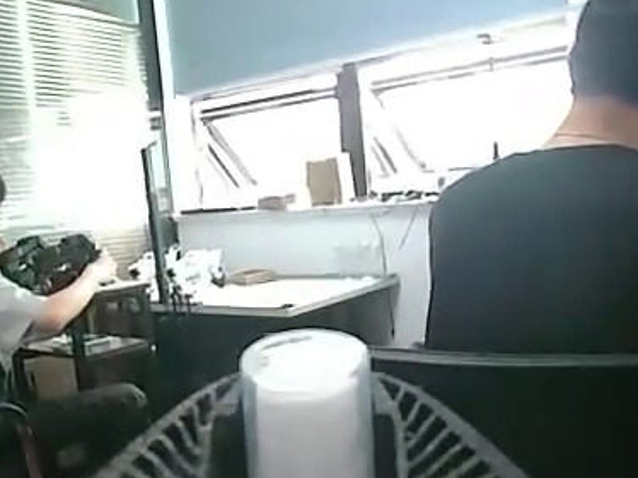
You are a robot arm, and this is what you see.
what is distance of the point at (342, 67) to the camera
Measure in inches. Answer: Approximately 105.6 in.
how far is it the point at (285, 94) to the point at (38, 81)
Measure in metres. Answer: Close to 0.990 m.
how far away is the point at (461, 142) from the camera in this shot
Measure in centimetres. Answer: Around 245.9 cm.
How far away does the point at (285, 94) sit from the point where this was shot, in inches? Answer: The camera is 113.2 in from the point at (285, 94).
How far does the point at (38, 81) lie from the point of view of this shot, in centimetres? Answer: The depth is 308.4 cm.
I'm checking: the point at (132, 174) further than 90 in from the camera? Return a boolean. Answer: true
